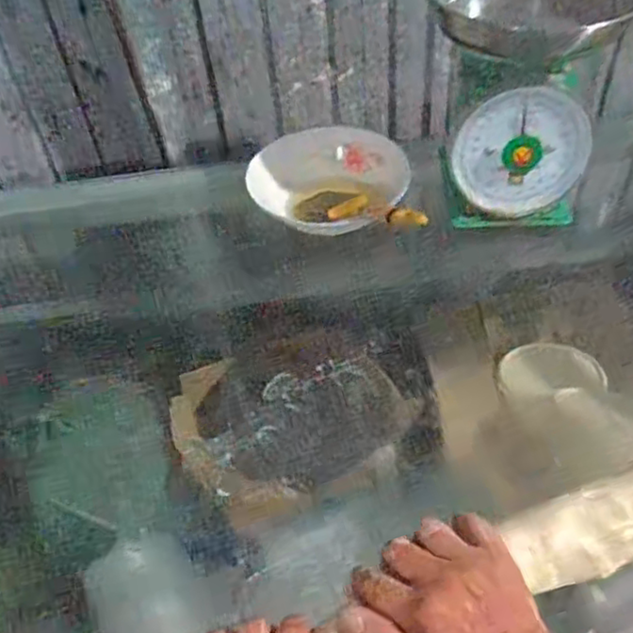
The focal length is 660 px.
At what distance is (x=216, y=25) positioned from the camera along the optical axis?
2.972 feet

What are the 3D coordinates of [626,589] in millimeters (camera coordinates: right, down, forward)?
(493, 433, 1046)

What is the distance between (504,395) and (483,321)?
147mm

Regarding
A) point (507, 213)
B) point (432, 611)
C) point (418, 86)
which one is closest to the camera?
point (432, 611)

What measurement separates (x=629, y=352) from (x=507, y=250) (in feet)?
0.900

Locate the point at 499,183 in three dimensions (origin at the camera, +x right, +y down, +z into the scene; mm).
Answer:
(189, -137, 679)

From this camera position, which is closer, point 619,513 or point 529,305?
point 619,513

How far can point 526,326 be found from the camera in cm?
122.1

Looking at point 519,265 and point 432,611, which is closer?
point 432,611

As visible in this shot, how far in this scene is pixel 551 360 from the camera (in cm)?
116.9

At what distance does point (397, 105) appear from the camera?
1.015m

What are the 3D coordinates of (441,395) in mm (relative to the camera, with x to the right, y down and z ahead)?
(231, 146, 1222)

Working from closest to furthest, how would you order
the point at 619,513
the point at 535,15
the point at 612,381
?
1. the point at 619,513
2. the point at 535,15
3. the point at 612,381

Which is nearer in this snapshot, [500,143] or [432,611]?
[432,611]

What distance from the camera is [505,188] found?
682 millimetres

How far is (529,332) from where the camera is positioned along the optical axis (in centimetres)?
121.8

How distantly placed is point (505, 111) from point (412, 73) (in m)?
0.388

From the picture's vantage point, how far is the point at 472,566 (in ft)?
1.247

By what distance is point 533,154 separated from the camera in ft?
2.118

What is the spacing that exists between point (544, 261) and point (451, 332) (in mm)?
210

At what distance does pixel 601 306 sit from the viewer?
1152mm

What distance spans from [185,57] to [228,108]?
0.096m

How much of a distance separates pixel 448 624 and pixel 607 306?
2.994 ft
